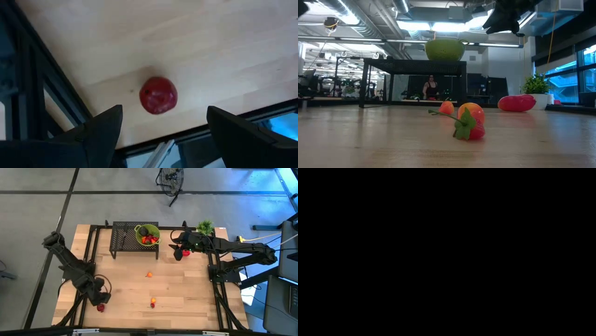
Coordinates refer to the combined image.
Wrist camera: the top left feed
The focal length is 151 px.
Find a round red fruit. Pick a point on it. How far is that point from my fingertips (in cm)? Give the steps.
Where the fingertips would meet: at (164, 112), depth ≈ 11.0 cm
Round red fruit: at (158, 95), depth ≈ 17.5 cm
Ahead = object depth - fingertip depth = 17.5 - 11.0 = 6.5 cm
Right of the fingertips ≈ -0.1 cm
Down from the fingertips ≈ -0.8 cm
Total distance = √(ahead² + right² + down²) = √(6.5² + (-0.1)² + (-0.8)²) = 6.5 cm
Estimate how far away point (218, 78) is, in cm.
21.9
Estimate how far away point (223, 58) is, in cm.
20.2
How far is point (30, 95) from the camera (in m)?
0.133
